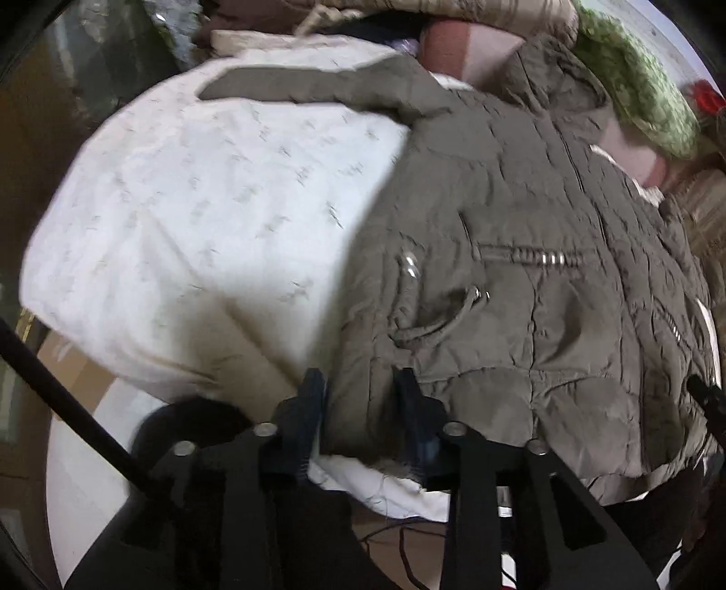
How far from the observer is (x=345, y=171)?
0.867 feet

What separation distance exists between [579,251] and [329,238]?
0.239 m

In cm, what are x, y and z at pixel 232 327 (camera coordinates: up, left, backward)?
(-1.6, 8.8, -17.7)

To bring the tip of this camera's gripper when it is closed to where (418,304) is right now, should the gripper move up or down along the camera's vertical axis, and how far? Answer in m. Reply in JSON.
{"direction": "up", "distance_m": 0.035}

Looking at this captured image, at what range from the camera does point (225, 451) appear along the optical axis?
0.066 metres

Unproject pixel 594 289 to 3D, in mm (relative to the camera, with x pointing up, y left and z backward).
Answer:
(13, -211, -188)

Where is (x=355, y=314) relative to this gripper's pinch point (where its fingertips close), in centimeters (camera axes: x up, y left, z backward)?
(2.9, 0.3, -3.2)

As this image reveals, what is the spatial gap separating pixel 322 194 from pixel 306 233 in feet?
0.166

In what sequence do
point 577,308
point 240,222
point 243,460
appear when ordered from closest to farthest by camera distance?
point 243,460
point 577,308
point 240,222

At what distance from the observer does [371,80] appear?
0.314 m

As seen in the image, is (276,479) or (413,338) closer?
(276,479)

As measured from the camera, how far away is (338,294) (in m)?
0.204

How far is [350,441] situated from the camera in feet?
0.372

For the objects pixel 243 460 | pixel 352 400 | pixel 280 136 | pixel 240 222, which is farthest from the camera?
pixel 280 136

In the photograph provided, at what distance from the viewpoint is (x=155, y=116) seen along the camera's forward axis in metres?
0.305

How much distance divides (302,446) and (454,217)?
0.677ft

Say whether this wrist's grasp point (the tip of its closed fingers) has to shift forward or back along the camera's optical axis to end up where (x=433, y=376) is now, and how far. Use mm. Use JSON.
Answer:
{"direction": "forward", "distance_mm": 27}

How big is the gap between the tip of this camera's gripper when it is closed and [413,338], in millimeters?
46

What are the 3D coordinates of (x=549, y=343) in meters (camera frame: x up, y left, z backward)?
(-0.029, -0.139, -0.171)

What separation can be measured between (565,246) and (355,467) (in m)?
0.258

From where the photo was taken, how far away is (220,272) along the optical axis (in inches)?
7.90

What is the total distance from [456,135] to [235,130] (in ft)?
0.923

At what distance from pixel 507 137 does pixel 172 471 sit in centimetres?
46.0

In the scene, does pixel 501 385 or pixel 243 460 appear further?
pixel 501 385

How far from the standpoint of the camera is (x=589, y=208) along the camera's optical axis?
25.1cm

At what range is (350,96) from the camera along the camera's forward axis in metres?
0.315
